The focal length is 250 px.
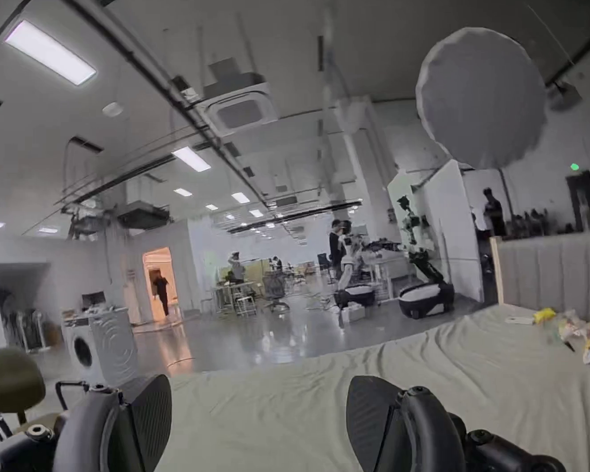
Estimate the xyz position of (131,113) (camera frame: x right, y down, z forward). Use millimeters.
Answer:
(-3716, -3066, 4738)

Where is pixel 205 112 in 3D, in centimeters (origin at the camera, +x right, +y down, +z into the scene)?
(-120.6, -179.9, 319.2)

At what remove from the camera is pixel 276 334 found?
3.614 m

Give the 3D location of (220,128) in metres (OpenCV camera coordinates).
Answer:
(-1.121, -1.735, 3.674)

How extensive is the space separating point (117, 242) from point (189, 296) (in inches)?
113.75

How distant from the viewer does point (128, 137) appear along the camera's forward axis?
549.2 centimetres

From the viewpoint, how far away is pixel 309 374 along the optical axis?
3.152 ft

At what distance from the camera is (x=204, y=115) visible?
324.7 cm

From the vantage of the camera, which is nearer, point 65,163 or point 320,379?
point 320,379

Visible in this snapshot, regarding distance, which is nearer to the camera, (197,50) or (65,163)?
(197,50)

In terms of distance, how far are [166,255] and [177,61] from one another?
5413 mm

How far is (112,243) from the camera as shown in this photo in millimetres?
6443

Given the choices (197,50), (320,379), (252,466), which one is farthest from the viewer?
(197,50)

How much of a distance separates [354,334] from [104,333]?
2.809 meters

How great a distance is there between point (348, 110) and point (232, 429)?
494.9 cm

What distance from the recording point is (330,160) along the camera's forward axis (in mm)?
8018

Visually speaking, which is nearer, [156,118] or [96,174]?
[156,118]

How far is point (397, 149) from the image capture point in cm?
670.0

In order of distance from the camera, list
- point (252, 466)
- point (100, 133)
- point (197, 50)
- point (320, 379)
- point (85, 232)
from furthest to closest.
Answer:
point (85, 232)
point (100, 133)
point (197, 50)
point (320, 379)
point (252, 466)

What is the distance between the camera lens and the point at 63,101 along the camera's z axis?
10.939ft

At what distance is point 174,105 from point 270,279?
3914 mm

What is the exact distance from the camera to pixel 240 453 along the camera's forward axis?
0.484 m

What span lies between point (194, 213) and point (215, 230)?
88.3 cm
